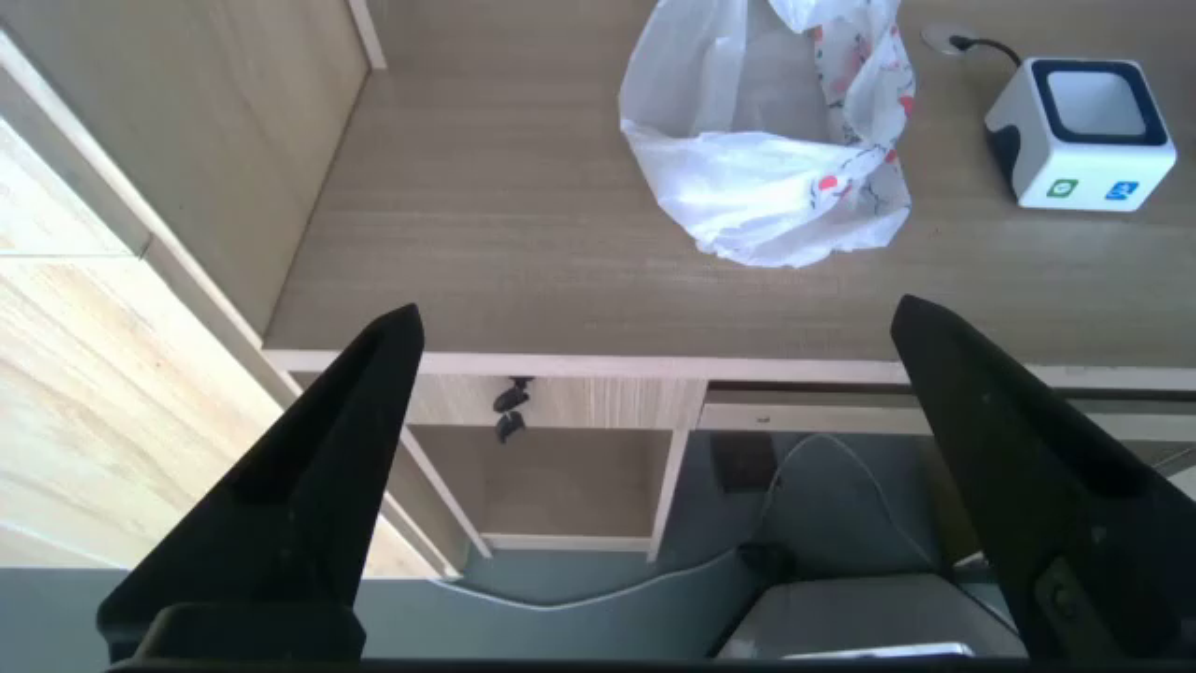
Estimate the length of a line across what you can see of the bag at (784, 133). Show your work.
True size ≈ 20.9 cm
Edges: (625, 133), (899, 133)
Size in the image = 899 - 625 = 274 px
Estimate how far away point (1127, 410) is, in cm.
49.0
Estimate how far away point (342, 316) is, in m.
0.440
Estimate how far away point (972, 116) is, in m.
0.573
